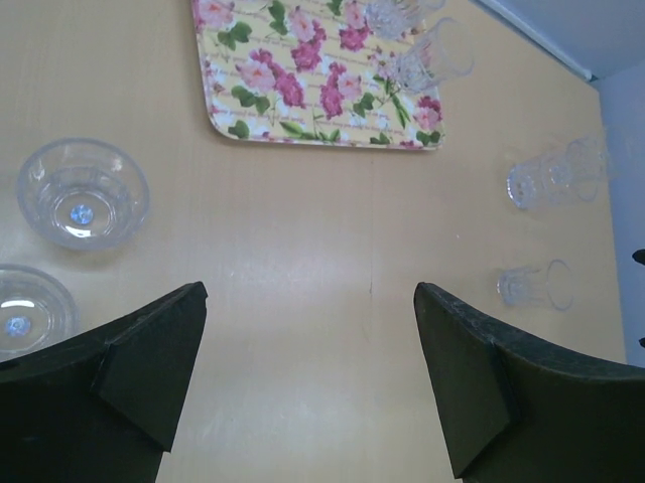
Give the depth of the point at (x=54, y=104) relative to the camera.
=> approximately 27.6 centimetres
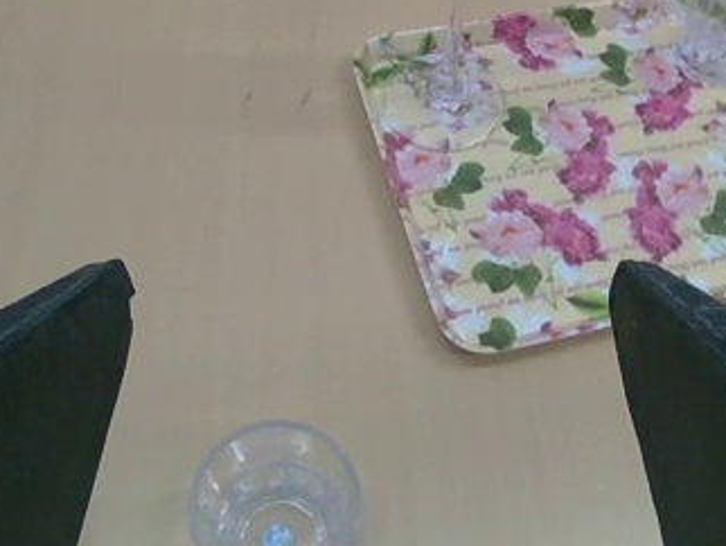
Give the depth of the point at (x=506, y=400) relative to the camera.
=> approximately 43.6 centimetres
